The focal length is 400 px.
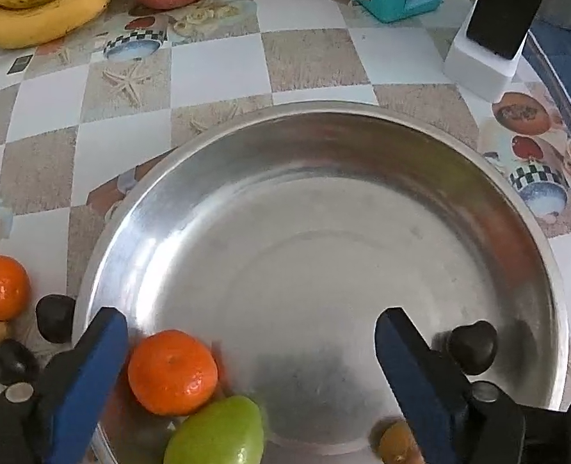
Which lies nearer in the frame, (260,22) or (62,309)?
(62,309)

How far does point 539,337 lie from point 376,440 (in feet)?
0.31

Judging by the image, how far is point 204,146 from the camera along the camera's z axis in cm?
18.8

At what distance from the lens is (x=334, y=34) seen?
10.18 inches

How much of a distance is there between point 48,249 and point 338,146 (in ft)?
0.58

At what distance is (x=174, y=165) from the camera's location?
18.4 cm

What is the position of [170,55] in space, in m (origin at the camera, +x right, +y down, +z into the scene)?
(-0.081, -0.126, 0.253)

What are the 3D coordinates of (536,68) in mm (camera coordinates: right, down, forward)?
(208, -127, 252)

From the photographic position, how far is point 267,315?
0.624 ft

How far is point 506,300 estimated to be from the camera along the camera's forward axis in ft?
0.59

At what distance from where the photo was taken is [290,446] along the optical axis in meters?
0.17

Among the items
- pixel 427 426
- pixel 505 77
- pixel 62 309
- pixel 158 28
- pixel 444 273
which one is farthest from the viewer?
pixel 158 28

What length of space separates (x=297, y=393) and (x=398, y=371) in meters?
0.09

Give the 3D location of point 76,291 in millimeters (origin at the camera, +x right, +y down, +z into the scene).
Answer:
(-115, 34, 194)

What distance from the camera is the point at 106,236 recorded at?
0.562 feet

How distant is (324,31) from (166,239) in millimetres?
188

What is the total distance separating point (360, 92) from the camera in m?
0.24

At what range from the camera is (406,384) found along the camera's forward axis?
92mm

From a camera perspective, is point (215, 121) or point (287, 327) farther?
point (215, 121)

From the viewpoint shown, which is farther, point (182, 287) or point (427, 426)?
point (182, 287)

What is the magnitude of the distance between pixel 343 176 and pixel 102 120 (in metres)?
0.16

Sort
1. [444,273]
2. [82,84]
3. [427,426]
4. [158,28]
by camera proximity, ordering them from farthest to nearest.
[158,28] → [82,84] → [444,273] → [427,426]
